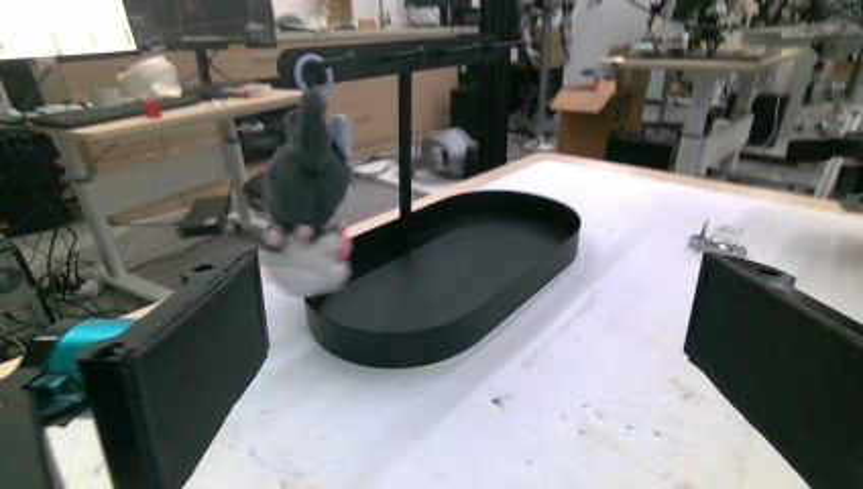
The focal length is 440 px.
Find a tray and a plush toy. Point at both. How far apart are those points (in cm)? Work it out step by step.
Tray: at (454, 263), depth ≈ 42.2 cm
Plush toy: at (306, 176), depth ≈ 30.9 cm
Gap across the image ≈ 12.8 cm
Depth gap = 42.2 - 30.9 = 11.3 cm
Straight-line distance = √(gap across the image² + depth gap²) = √(12.8² + 11.3²) = 17.1 cm
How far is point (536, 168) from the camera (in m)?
0.693
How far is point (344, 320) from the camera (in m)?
0.342
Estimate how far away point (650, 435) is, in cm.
24.2
